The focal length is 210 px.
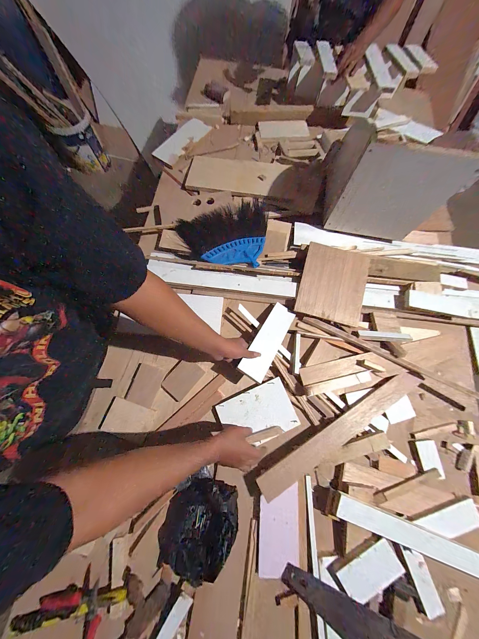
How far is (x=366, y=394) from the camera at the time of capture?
2.037 ft

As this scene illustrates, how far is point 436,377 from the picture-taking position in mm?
606

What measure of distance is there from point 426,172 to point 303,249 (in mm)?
350

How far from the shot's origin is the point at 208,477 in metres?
0.551

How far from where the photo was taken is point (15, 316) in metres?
0.239

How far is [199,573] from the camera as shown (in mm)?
470

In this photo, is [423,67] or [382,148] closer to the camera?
[382,148]

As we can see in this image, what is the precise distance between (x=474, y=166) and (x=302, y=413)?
0.773 metres

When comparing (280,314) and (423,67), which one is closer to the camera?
(280,314)

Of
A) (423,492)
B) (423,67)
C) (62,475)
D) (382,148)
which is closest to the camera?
(62,475)

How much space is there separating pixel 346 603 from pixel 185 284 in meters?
0.912

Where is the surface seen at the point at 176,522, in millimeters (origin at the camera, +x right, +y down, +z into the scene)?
(-159, 514, 521)

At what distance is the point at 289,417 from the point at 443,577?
0.542 m

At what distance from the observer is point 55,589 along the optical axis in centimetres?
48.0

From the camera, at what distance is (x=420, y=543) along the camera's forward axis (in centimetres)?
49.0

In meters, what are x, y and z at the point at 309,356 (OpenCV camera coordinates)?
(0.222, 0.117, 0.652)

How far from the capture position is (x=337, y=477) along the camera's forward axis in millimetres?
565

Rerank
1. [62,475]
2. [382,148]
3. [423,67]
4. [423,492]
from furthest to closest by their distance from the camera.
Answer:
[423,67] > [423,492] > [382,148] > [62,475]

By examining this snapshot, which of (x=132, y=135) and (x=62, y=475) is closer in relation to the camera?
(x=62, y=475)

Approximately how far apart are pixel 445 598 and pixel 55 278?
110.2cm

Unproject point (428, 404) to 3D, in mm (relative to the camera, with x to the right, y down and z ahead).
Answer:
(579, 260, 630)

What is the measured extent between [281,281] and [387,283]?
366 millimetres

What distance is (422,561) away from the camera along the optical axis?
1.683ft
